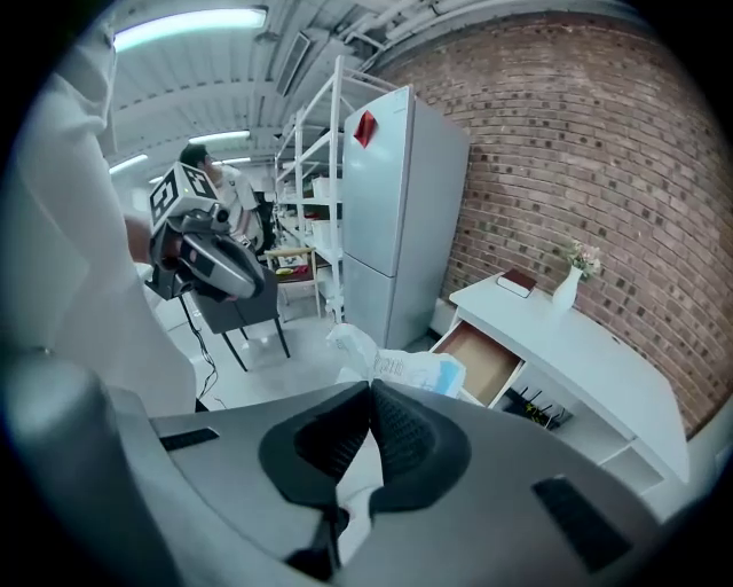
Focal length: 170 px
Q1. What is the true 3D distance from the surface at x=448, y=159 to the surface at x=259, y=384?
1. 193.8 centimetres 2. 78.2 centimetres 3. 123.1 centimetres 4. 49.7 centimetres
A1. 1. 193.8 centimetres

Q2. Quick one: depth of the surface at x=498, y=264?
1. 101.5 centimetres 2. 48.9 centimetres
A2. 1. 101.5 centimetres

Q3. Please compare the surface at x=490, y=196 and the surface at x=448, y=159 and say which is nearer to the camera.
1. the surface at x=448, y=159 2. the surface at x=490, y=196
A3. 1. the surface at x=448, y=159

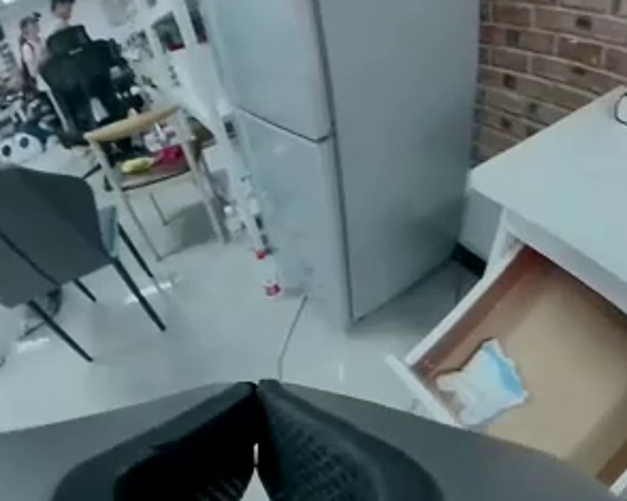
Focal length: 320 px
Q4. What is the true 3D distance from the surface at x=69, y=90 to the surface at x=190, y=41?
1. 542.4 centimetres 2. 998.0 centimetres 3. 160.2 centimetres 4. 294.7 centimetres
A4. 3. 160.2 centimetres

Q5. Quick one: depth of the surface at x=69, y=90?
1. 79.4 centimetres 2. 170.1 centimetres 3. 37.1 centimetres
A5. 2. 170.1 centimetres

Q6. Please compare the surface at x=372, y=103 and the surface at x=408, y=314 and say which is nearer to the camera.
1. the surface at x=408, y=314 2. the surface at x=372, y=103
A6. 2. the surface at x=372, y=103

